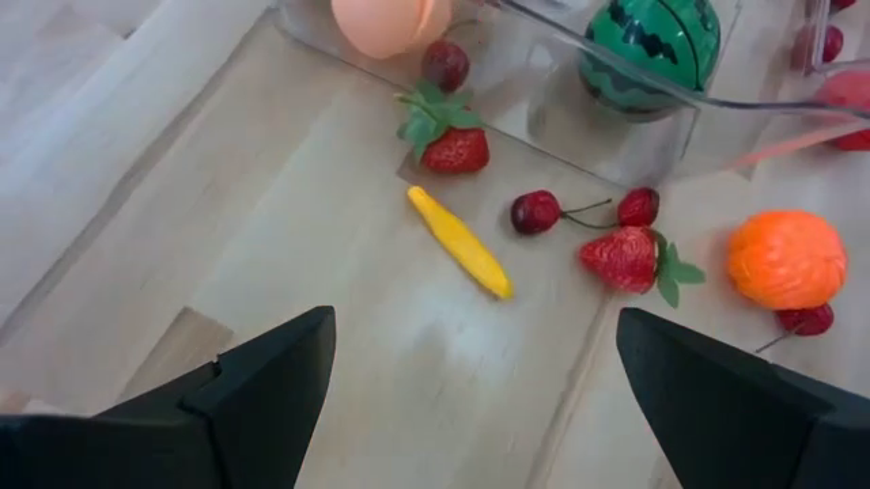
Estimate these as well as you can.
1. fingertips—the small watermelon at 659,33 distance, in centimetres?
Roughly 15.8 cm.
